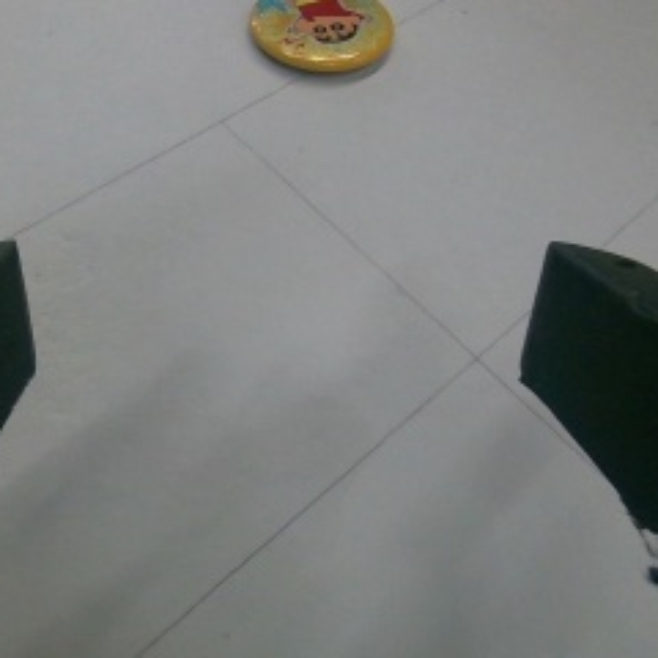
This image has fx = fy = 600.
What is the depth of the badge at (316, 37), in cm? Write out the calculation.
Physical size ≈ 4.2 cm
Opposite edges: (253, 37), (393, 37)
Apparent size = 393 - 253 = 140 px
Depth = focal length · physical size / apparent size = 600 · 4.2 / 140 = 18.0 cm
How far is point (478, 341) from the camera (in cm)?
13.6
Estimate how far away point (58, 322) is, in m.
0.135
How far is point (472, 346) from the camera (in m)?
0.135
